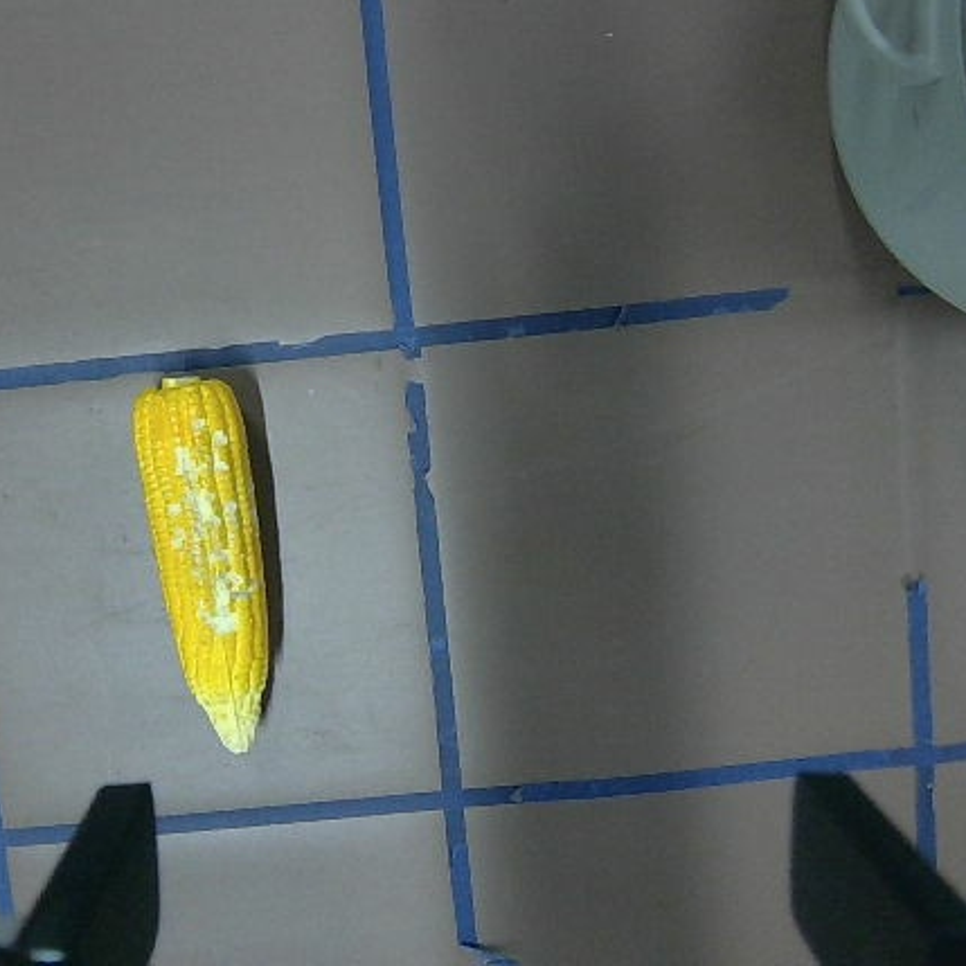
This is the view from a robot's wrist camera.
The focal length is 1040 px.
If you ran np.flipud on the photo, which side would the corn at pixel (190,442) appear on, left or right? Left
Would rotating the camera to the right push the corn at pixel (190,442) further from the centre of view? Yes
